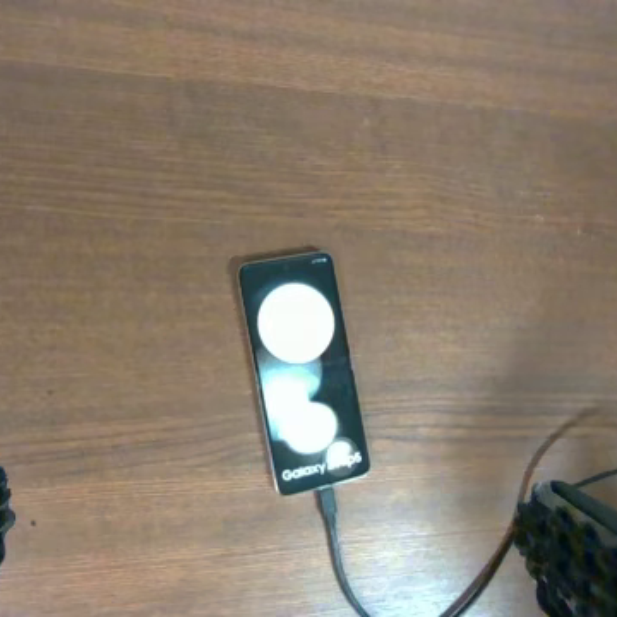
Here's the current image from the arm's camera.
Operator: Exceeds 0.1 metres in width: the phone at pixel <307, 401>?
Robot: No.
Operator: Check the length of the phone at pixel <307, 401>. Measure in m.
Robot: 0.164 metres.
